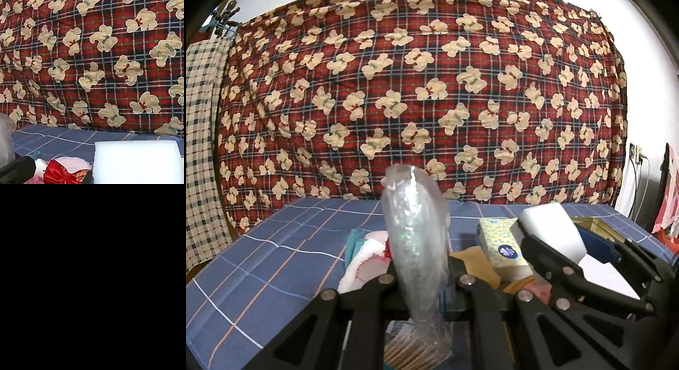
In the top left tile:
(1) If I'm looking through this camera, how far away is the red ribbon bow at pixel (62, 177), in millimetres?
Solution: 229
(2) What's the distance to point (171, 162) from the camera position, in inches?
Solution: 4.0
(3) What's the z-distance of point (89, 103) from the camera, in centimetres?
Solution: 54.1
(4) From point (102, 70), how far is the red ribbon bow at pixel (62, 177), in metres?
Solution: 0.323
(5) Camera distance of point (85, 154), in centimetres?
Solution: 41.4
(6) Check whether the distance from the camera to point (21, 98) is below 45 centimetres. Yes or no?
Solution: no
